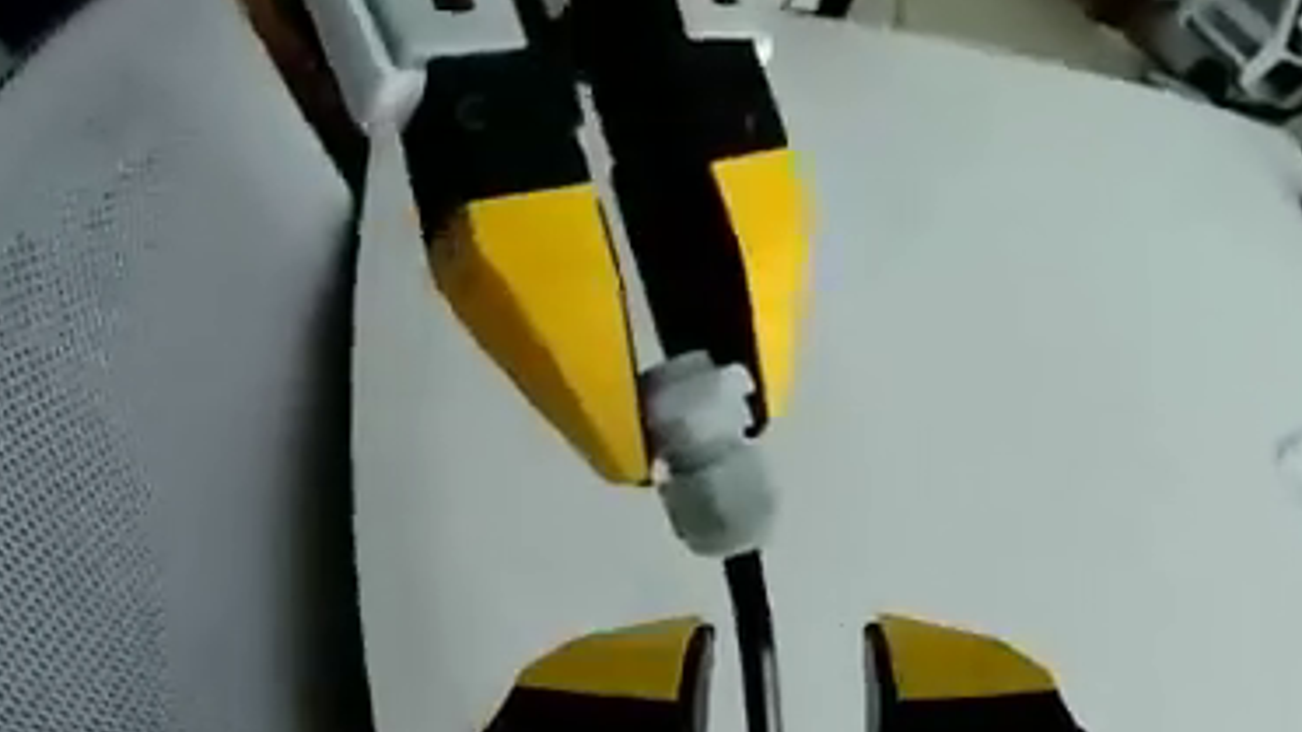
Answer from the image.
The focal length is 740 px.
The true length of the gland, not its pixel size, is 34 millimeters.
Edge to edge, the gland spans 17 millimeters.
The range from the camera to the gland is 116 millimeters.
